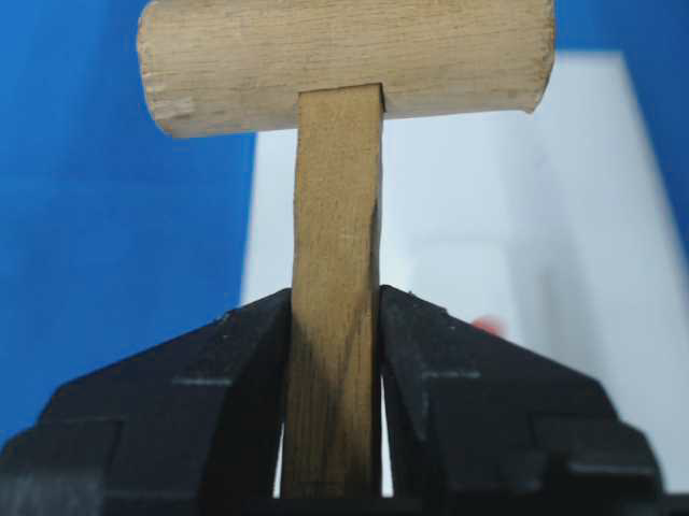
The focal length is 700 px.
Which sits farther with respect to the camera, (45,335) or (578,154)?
(578,154)

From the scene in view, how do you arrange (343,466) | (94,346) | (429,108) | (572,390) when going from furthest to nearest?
(94,346), (429,108), (343,466), (572,390)

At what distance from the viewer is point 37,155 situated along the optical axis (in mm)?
383

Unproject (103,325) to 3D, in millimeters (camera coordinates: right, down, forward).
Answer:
(-110, 27, 327)

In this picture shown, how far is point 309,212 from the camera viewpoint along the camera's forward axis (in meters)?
0.142

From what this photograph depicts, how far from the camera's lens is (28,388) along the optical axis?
309mm

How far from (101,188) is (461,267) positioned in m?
0.193

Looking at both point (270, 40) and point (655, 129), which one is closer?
point (270, 40)

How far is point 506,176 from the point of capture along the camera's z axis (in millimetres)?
386

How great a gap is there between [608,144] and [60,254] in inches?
12.00

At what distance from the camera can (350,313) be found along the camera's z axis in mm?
134

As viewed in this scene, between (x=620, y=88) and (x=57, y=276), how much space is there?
34.0 cm

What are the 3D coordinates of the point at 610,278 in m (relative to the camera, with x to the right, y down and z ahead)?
(0.137, 0.006, 0.353)

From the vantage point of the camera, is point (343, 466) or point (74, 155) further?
point (74, 155)

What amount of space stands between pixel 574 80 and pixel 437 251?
0.528ft

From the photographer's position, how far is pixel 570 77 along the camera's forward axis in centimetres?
43.0

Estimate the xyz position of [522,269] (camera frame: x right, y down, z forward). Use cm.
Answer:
(9.2, 0.1, 35.1)

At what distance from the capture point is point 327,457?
12.8 centimetres

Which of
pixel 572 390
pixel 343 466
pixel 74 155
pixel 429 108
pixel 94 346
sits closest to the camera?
pixel 572 390

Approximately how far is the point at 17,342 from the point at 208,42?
0.222 m

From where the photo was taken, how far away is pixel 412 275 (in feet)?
1.138

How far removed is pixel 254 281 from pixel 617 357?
0.579 feet

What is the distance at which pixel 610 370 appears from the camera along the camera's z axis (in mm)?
326
